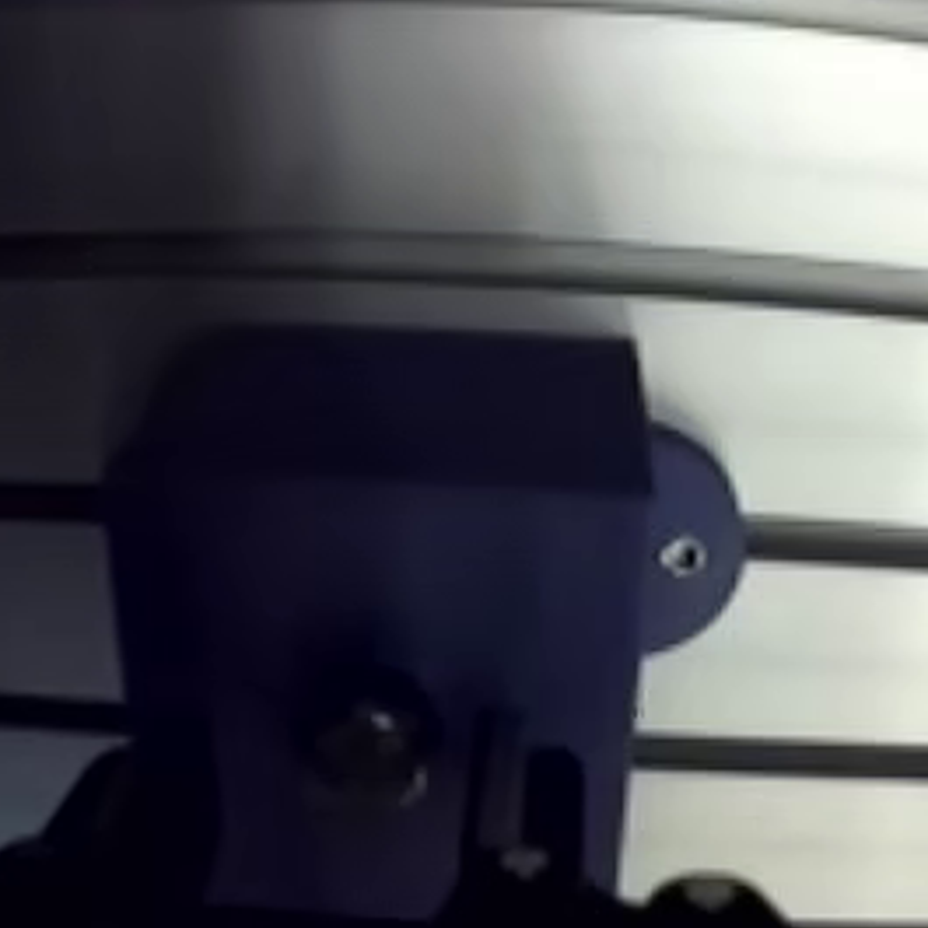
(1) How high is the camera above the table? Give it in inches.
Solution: It's 9.0 inches up.
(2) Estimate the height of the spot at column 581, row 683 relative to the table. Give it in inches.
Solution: Its height is 2.9 inches.
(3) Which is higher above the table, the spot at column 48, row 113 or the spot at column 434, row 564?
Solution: The spot at column 434, row 564 is higher.
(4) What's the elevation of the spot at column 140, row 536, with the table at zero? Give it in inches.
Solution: Its height is 2.9 inches.
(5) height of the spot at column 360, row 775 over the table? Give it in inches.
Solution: It's 3.2 inches up.
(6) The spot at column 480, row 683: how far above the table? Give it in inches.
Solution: Its height is 2.9 inches.
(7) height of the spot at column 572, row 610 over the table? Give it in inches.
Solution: It's 2.9 inches up.
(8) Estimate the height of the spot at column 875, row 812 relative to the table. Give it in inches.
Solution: Its height is 0.0 inches.
